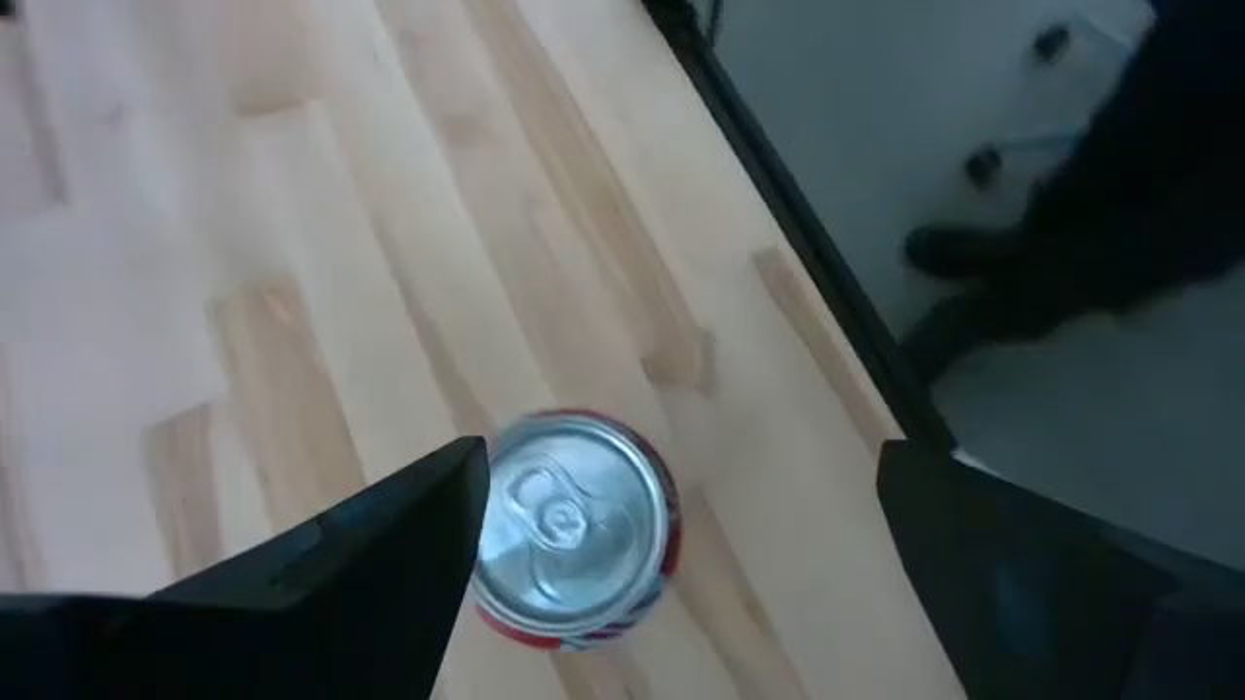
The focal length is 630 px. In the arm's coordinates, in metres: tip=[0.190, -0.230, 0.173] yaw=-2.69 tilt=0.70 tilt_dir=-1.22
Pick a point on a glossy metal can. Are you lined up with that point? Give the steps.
Glossy metal can: pixel (576, 562)
Going straight down, the gripper lands at: (651, 503)
Error right in the picture ≈ -0.018 m
Error up in the picture ≈ -0.015 m
Picture right, in the arm's axes = (cos(yaw), sin(yaw)) = (cos(-2.69), sin(-2.69)) = (-0.900, -0.436)
Picture up, in the arm's axes = (-sin(yaw), cos(yaw)) = (0.436, -0.900)
Move = error right * picture right + error up * picture up = -0.018 * (-0.900, -0.436) + (-0.015) * (0.436, -0.900) = (0.010, 0.021) m
New position = tip + move = (0.190, -0.230) + (0.010, 0.021) = (0.200, -0.209) m
Distance to move = sqrt(0.010^2 + 0.021^2) = 0.023 m
Lined up (within 0.02 m)? 0.023 >= 0.02, so no
